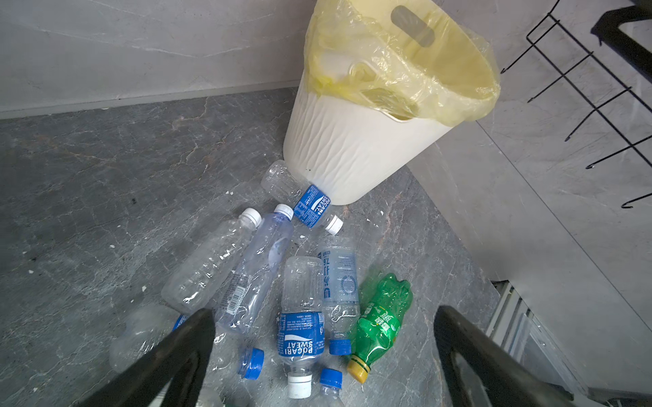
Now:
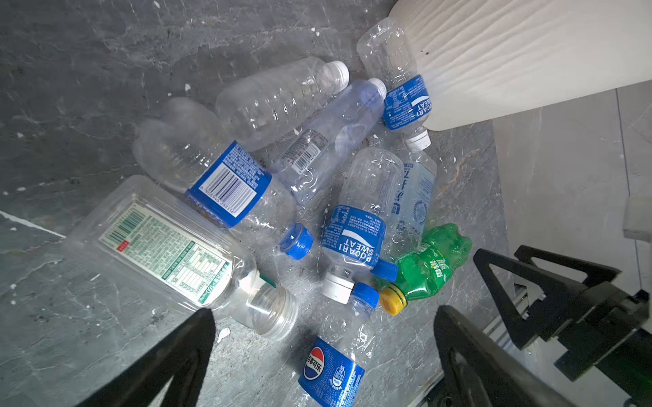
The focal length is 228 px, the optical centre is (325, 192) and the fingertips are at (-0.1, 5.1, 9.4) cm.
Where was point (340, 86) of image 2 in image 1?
[255, 224]
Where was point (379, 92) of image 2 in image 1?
[285, 214]
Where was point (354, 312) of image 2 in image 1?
[331, 396]
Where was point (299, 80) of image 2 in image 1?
[224, 237]
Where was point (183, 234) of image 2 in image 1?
out of view
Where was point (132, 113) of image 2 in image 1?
[108, 329]
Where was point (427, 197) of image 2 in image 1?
[350, 270]
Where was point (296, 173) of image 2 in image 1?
[231, 315]
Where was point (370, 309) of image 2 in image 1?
[337, 390]
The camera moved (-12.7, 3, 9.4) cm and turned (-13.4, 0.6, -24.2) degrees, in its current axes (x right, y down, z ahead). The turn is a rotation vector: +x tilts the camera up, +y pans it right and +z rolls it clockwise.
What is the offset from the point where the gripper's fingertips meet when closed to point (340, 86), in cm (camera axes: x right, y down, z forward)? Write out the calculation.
In image 1: (255, 224)
Lens distortion: small
Corrected for the turn = (255, 224) rotated by (13.4, -0.6, 24.2) degrees = (256, 140)
Parallax in x = 256 - 340 = -84 px
Pixels from centre = 256 - 325 = -69 px
Depth = (focal length * move right - pixels from centre * move ahead) / parallax = (228 * (-12.7) - (-69) * 9.4) / (-84) = (-2895.6 - (-648.6)) / (-84) = -2247 / (-84) = 26.8 cm
Right of the camera: about 1.7 cm
Down from the camera: about -11.7 cm
Offset = (right, down, depth) - fingertips = (1.7, -11.7, 26.8) - (-0.1, 5.1, 9.4) = (1.8, -16.8, 17.4) cm
Would the fingertips close on that exact spot? no
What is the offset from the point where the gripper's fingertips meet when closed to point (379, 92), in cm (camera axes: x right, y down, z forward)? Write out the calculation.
In image 1: (285, 214)
Lens distortion: small
Corrected for the turn = (285, 214) rotated by (13.4, -0.6, 24.2) degrees = (288, 143)
Parallax in x = 288 - 379 = -91 px
Pixels from centre = 288 - 325 = -37 px
Depth = (focal length * move right - pixels from centre * move ahead) / parallax = (228 * (-12.7) - (-37) * 9.4) / (-91) = (-2895.6 - (-347.8)) / (-91) = -2547.8 / (-91) = 28.0 cm
Right of the camera: about 6.6 cm
Down from the camera: about -11.5 cm
Offset = (right, down, depth) - fingertips = (6.6, -11.5, 28.0) - (-0.1, 5.1, 9.4) = (6.7, -16.6, 18.6) cm
Would the fingertips close on that exact spot? no
